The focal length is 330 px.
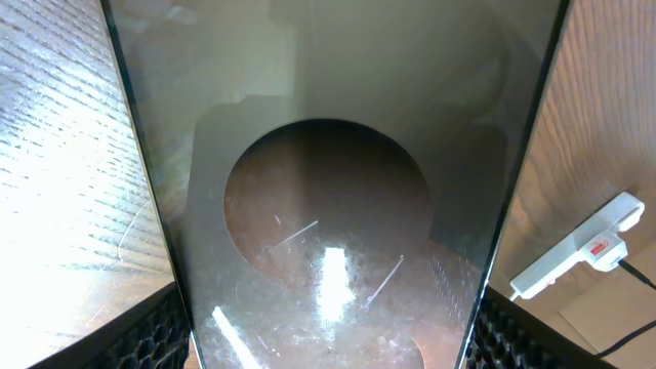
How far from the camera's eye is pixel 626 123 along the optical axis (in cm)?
34.2

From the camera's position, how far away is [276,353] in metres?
0.094

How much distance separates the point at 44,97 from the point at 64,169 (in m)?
0.035

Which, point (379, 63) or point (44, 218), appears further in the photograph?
point (44, 218)

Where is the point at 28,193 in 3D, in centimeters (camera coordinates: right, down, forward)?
(-13.9, 0.4, 15.1)

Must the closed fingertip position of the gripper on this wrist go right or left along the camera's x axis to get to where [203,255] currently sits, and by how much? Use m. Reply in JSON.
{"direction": "left", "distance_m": 0.031}

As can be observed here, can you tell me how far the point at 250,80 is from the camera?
0.226ft

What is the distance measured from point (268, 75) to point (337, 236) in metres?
0.040

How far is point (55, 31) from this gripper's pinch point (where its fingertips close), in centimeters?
13.5

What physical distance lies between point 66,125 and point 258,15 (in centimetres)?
12.4

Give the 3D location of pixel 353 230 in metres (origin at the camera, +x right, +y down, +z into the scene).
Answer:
(0.005, 0.011, 0.080)

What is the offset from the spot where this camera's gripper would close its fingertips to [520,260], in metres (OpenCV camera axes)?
(0.276, 0.077, 0.386)

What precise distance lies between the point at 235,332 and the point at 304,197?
45 mm

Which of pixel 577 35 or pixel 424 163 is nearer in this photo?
pixel 424 163

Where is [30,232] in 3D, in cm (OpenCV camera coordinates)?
(-14.9, 2.3, 16.3)

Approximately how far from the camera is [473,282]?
0.276 ft

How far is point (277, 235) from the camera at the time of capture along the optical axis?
8.0 cm

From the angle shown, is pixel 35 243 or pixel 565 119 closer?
pixel 35 243

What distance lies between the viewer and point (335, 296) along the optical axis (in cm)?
8.6

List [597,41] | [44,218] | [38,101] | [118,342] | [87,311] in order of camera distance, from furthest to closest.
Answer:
[597,41] > [87,311] > [44,218] > [38,101] > [118,342]

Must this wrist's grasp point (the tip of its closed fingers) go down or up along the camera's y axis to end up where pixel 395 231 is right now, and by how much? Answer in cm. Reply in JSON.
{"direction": "up", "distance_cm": 2.3}

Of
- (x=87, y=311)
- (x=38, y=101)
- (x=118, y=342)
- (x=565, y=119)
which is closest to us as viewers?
(x=118, y=342)

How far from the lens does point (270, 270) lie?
0.084 m

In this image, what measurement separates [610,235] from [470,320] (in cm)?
50.0

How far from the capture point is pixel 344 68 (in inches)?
2.66

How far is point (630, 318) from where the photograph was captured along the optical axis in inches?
28.11

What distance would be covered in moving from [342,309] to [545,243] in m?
0.500
